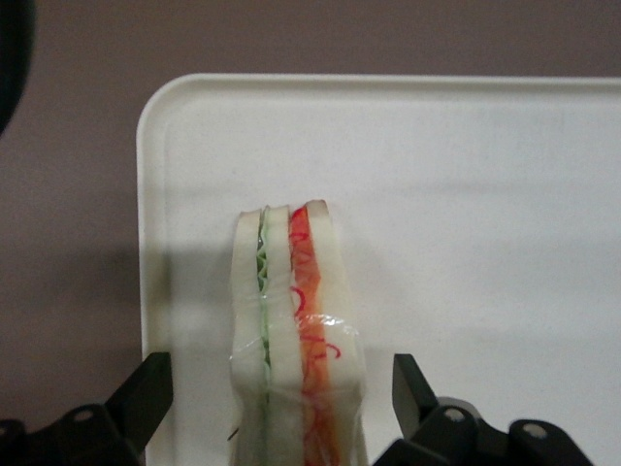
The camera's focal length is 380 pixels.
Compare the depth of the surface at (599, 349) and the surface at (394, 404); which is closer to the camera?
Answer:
The surface at (394, 404).
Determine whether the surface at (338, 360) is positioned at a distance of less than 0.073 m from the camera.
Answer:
No.
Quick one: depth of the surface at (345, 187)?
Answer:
0.21 m.
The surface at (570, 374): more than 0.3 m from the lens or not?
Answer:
No.
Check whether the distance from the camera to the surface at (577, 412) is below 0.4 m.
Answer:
Yes.
